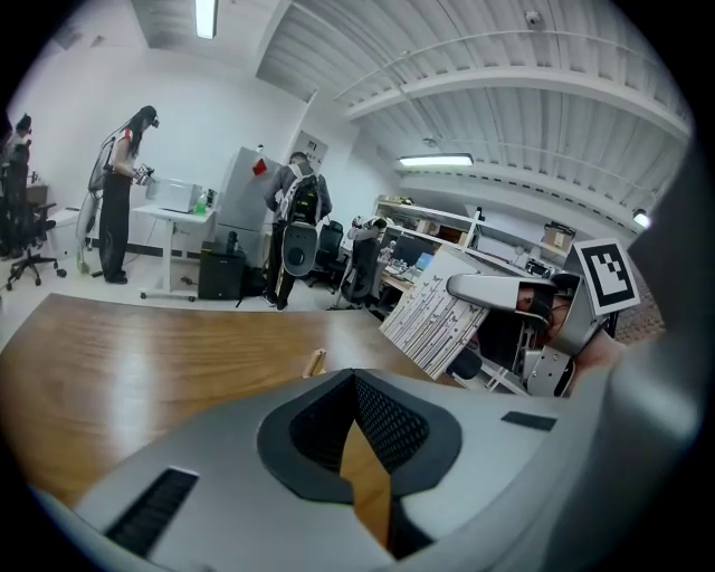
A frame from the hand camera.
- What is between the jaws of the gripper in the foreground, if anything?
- Nothing, the jaws look empty
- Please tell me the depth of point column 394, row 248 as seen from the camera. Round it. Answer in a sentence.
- In this image, the depth of point column 394, row 248 is roughly 8 ft.
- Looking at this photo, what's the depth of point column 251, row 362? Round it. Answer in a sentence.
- The z-distance from the camera to point column 251, row 362 is 1 ft.
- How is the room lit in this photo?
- The room is brightly lit by white ceiling lights.
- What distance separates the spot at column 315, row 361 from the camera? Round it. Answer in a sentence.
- The camera is separated from the spot at column 315, row 361 by 1 ft.
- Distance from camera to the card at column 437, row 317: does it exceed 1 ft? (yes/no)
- no
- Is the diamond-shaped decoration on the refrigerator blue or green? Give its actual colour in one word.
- Red
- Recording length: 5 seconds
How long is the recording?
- 5 seconds
